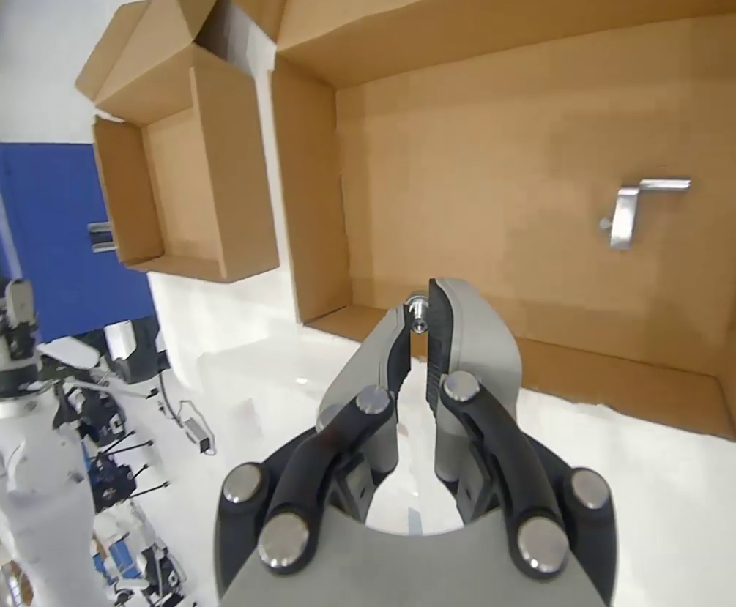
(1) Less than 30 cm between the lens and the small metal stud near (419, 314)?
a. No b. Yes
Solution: b. Yes
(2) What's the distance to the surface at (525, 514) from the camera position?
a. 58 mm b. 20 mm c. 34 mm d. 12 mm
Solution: a. 58 mm
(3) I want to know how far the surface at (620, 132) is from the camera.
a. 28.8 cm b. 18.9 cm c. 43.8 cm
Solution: b. 18.9 cm
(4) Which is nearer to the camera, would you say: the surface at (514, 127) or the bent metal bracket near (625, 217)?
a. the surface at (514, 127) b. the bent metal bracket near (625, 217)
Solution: b. the bent metal bracket near (625, 217)
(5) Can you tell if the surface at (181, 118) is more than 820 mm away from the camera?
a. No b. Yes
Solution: a. No
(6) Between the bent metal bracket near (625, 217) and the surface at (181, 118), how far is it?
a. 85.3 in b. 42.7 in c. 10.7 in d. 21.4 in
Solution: d. 21.4 in
